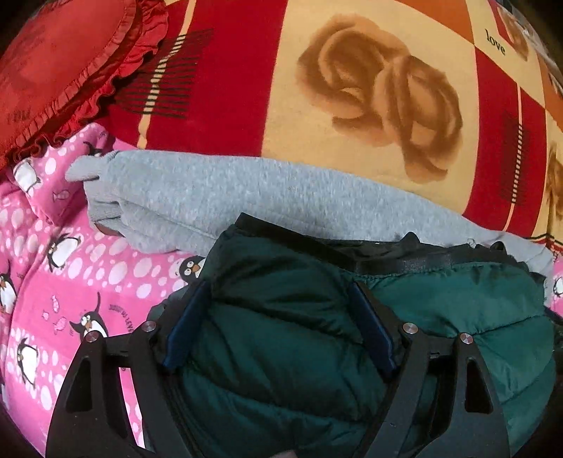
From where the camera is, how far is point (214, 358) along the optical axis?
8.9 centimetres

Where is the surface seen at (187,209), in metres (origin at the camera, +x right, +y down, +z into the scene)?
(-0.062, -0.015, 0.139)

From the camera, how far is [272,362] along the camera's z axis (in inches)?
3.56

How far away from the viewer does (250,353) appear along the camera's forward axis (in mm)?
93

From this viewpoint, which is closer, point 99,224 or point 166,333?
point 166,333

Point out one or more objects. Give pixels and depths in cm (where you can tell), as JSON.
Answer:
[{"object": "red frilled heart cushion", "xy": [53, 70]}, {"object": "folded dark green puffer jacket", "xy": [457, 299]}, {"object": "grey sweatshirt", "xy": [211, 190], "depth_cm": 14.9}]

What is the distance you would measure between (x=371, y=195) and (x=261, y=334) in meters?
0.153

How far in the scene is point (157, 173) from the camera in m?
0.139

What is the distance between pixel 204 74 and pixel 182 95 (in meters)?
0.032

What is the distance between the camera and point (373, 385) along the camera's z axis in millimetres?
80

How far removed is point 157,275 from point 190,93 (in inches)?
7.05

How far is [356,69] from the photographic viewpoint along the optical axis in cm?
16.4

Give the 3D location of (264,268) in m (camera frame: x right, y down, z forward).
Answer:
(-0.008, 0.022, 0.125)

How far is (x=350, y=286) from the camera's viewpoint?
0.371 ft

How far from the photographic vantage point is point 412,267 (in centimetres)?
13.5

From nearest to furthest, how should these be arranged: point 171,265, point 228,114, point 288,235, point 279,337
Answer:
1. point 279,337
2. point 288,235
3. point 171,265
4. point 228,114

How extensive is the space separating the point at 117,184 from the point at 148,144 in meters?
0.092

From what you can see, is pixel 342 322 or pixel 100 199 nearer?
pixel 342 322
